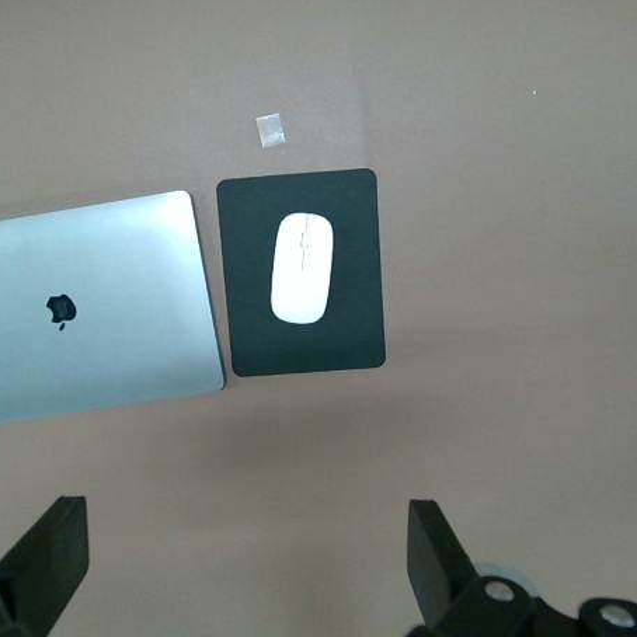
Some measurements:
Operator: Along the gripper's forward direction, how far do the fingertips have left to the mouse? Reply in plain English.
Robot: The mouse is 402 mm ahead.
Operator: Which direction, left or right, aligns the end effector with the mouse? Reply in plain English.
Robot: Right, judging by the image.
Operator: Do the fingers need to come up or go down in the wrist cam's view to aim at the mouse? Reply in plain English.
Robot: Up, in the camera frame.
